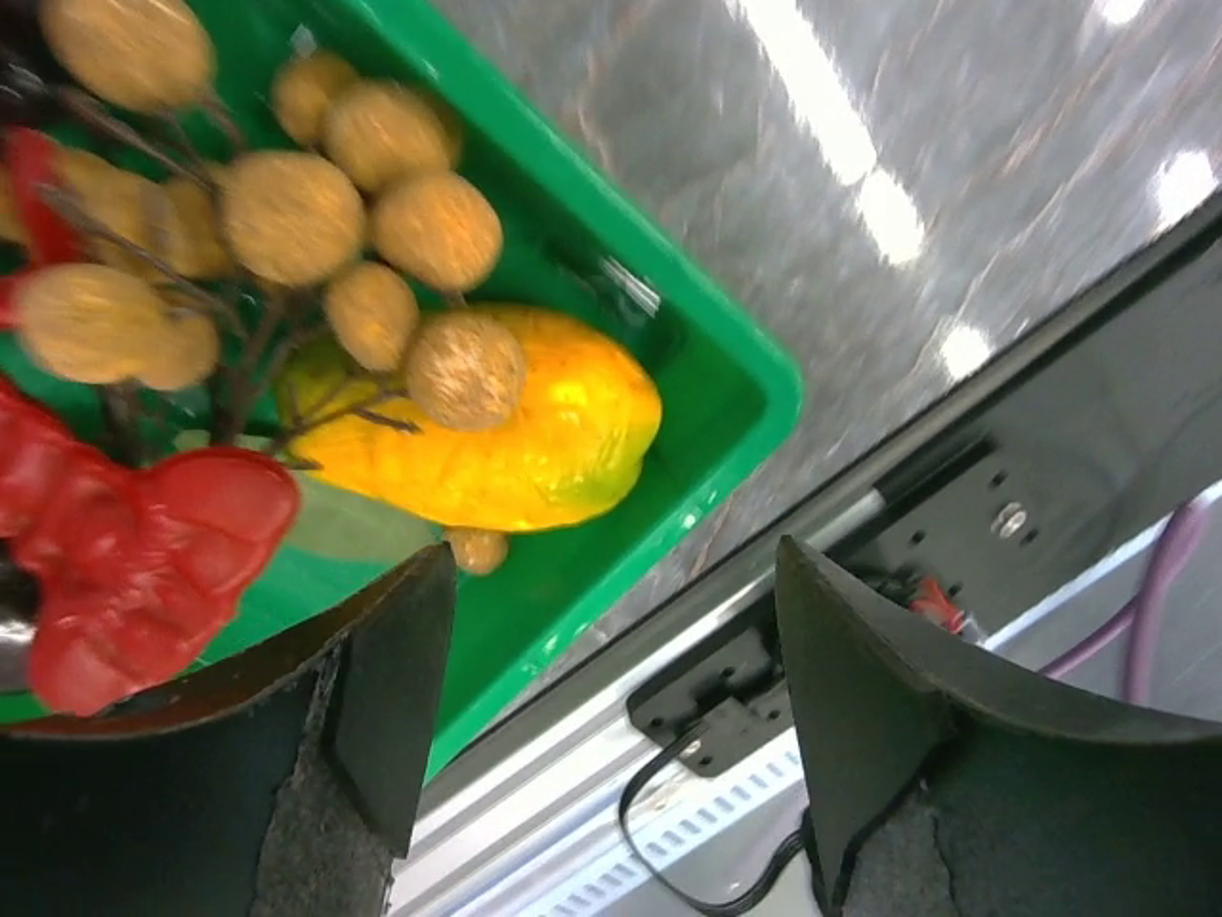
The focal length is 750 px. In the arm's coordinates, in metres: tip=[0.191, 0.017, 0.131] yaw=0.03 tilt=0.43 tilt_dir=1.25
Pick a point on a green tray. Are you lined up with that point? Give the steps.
Green tray: pixel (736, 373)
Spot straight below the gripper: (583, 436)
Error right in the picture: about 0.043 m
Error up in the picture: about 0.012 m
Picture right, in the arm's axes = (cos(yaw), sin(yaw)) = (cos(0.03), sin(0.03)) = (1.000, 0.030)
Picture up, in the arm's axes = (-sin(yaw), cos(yaw)) = (-0.030, 1.000)
Move = error right * picture right + error up * picture up = 0.043 * (1.000, 0.030) + 0.012 * (-0.030, 1.000) = (0.043, 0.013) m
New position = tip + move = (0.191, 0.017) + (0.043, 0.013) = (0.234, 0.030) m
Length of the move = sqrt(0.043^2 + 0.013^2) = 0.045 m
Lined up (within 0.02 m)? 0.045 >= 0.02, so no
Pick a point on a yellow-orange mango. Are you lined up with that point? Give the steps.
Yellow-orange mango: pixel (478, 430)
Spot straight below the gripper: (583, 436)
Error right in the picture: about -0.027 m
Error up in the picture: about 0.006 m
Picture right, in the arm's axes = (cos(yaw), sin(yaw)) = (cos(0.03), sin(0.03)) = (1.000, 0.030)
Picture up, in the arm's axes = (-sin(yaw), cos(yaw)) = (-0.030, 1.000)
Move = error right * picture right + error up * picture up = -0.027 * (1.000, 0.030) + 0.006 * (-0.030, 1.000) = (-0.027, 0.005) m
New position = tip + move = (0.191, 0.017) + (-0.027, 0.005) = (0.164, 0.022) m
Length of the move = sqrt((-0.027)^2 + 0.005^2) = 0.027 m
Lined up (within 0.02 m)? 0.027 >= 0.02, so no
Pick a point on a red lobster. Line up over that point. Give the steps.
Red lobster: pixel (115, 554)
Spot straight below the gripper: (583, 436)
Error right in the picture: about -0.111 m
Error up in the picture: about -0.012 m
Picture right, in the arm's axes = (cos(yaw), sin(yaw)) = (cos(0.03), sin(0.03)) = (1.000, 0.030)
Picture up, in the arm's axes = (-sin(yaw), cos(yaw)) = (-0.030, 1.000)
Move = error right * picture right + error up * picture up = -0.111 * (1.000, 0.030) + (-0.012) * (-0.030, 1.000) = (-0.111, -0.015) m
New position = tip + move = (0.191, 0.017) + (-0.111, -0.015) = (0.080, 0.002) m
Length of the move = sqrt((-0.111)^2 + (-0.015)^2) = 0.112 m
Already lined up (within 0.02 m)? 0.112 >= 0.02, so no
